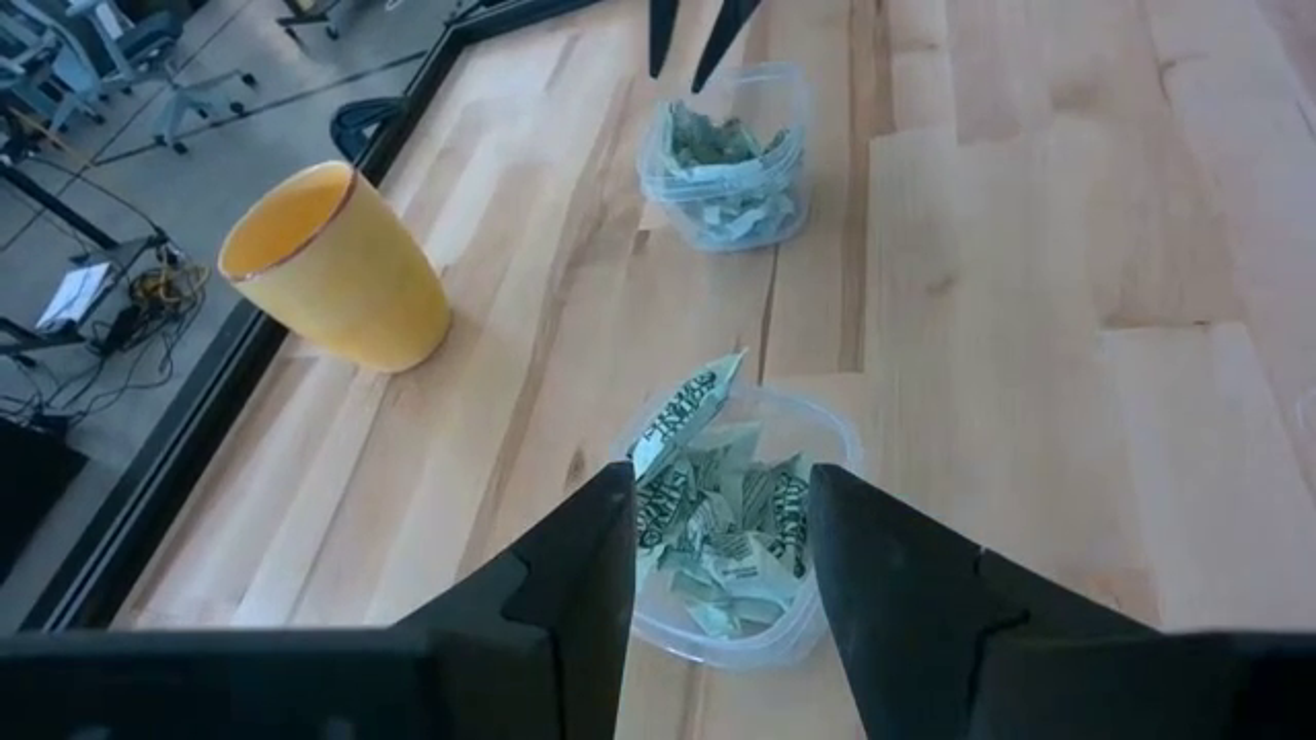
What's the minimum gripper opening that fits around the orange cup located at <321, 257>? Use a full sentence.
The breadth of the orange cup located at <321, 257> is about 8.1 centimetres.

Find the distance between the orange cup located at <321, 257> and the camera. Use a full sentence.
From the viewpoint of this photo, the orange cup located at <321, 257> is 32.2 centimetres away.

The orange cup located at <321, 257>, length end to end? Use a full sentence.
Physically, the orange cup located at <321, 257> is about 12.4 centimetres in length.

